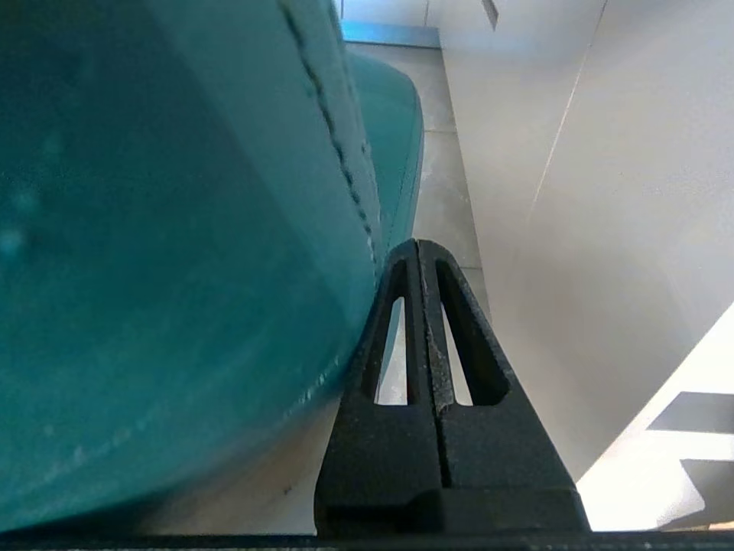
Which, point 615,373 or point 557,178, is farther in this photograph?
point 557,178

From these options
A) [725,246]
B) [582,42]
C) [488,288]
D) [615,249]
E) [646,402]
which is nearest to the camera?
[725,246]

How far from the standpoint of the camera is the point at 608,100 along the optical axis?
0.551m

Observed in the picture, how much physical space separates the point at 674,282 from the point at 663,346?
54 mm

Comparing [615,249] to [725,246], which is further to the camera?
[615,249]

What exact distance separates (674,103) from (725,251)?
0.157 m

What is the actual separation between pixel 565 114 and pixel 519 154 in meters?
0.217

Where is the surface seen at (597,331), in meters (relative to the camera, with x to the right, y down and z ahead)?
(0.251, 0.061, 0.526)

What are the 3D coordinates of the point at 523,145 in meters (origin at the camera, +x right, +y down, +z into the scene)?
(0.286, -0.238, 0.887)

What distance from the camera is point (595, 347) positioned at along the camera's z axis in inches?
20.72

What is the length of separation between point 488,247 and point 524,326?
345mm

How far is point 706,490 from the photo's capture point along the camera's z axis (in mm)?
660

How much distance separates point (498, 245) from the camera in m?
1.010

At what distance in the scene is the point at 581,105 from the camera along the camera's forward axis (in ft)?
2.085

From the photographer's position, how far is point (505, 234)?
0.971 meters

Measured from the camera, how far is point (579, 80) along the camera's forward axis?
0.649 m

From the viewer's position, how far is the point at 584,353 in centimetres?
55.1

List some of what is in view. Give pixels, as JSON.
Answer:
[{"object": "backrest", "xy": [114, 230]}]
